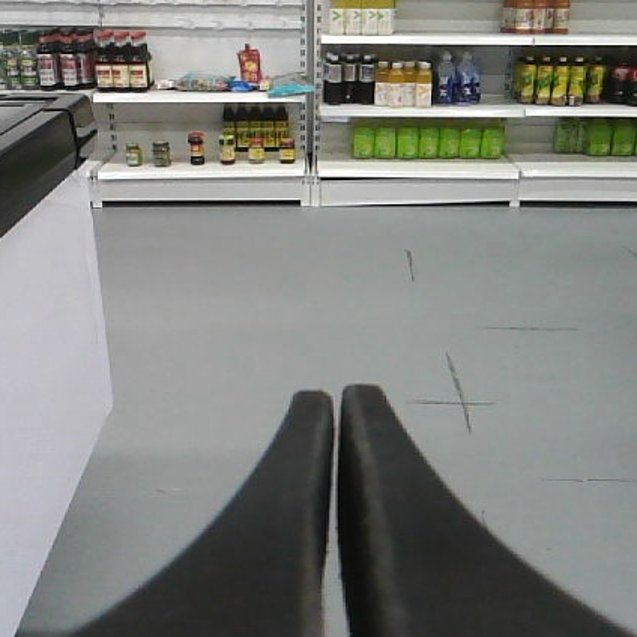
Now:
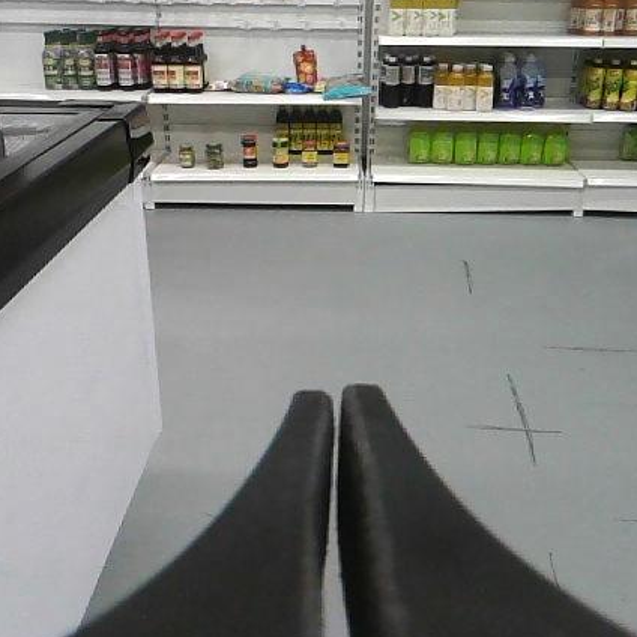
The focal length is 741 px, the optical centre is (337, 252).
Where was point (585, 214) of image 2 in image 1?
[521, 204]
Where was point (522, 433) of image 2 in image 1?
[459, 406]
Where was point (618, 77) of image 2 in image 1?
[548, 73]
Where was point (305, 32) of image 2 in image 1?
[248, 31]
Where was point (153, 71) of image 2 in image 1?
[98, 71]
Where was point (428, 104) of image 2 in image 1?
[370, 101]
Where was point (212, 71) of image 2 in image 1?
[157, 70]
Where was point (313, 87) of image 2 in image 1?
[257, 86]
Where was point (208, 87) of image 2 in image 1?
[153, 86]
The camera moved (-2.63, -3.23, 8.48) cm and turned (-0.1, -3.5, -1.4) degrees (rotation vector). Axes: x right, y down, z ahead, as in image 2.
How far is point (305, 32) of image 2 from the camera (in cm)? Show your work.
Same point in image 1: (248, 31)
Lens distortion: small
Corrected for the turn = (248, 31) rotated by (0.1, 3.5, 1.4) degrees = (299, 29)
Parallax in x = 299 - 305 = -6 px, too small to triangulate
Depth ~ 333.4 cm
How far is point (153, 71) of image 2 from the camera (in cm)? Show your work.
Same point in image 1: (98, 71)
Lens distortion: small
Corrected for the turn = (98, 71) rotated by (0.1, 3.5, 1.4) degrees = (151, 68)
Parallax in y = 68 - 71 = -3 px, too small to triangulate
Depth ~ 310.0 cm
